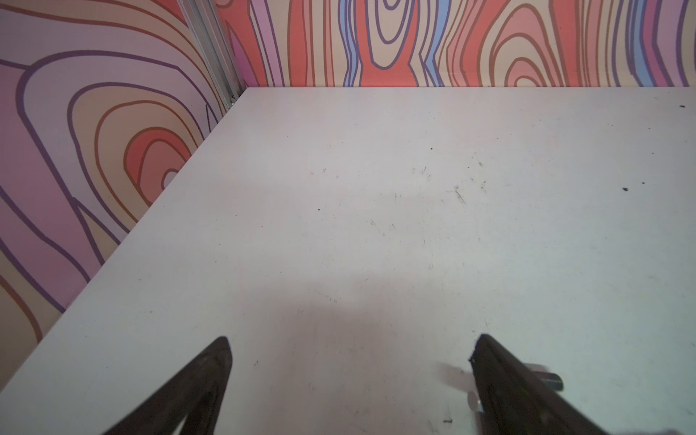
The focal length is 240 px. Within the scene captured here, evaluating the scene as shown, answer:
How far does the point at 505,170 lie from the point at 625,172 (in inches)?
4.28

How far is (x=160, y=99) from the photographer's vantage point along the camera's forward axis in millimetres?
322

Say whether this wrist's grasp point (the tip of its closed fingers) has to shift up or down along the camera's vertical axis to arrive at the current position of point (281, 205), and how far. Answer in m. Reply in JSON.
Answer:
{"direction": "up", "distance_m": 0.058}

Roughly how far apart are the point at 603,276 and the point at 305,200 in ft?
0.795

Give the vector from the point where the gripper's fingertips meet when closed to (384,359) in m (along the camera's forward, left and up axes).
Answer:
(0.059, -0.022, -0.035)

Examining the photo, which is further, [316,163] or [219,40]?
[219,40]

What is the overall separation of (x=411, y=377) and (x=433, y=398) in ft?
0.048

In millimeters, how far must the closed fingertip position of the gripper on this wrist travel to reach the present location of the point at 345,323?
76

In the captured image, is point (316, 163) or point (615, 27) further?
point (615, 27)

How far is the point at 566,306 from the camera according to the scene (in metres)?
0.163

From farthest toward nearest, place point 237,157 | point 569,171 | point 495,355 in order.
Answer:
point 237,157
point 569,171
point 495,355

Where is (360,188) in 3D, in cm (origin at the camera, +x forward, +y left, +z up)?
(24.6, -1.0, 2.4)

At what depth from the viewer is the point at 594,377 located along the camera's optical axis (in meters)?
0.139

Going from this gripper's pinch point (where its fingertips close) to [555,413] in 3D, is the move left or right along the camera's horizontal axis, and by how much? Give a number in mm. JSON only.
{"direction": "right", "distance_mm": 52}

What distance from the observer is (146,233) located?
0.753 ft

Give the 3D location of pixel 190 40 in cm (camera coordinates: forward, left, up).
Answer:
(36.1, 23.9, 24.1)

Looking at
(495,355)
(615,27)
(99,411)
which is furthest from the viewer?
(615,27)

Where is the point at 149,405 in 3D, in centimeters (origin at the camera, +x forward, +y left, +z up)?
(6.2, 5.1, -4.6)

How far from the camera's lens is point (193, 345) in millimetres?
166

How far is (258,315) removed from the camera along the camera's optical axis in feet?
0.575

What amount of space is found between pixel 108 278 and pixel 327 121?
26.9 centimetres

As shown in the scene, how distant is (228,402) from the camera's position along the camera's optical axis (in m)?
0.145

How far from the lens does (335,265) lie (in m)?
0.195

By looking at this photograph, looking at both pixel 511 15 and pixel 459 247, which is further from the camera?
pixel 511 15

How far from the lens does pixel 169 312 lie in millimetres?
182

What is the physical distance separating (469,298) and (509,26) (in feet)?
1.193

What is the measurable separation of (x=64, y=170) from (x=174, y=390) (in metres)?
0.292
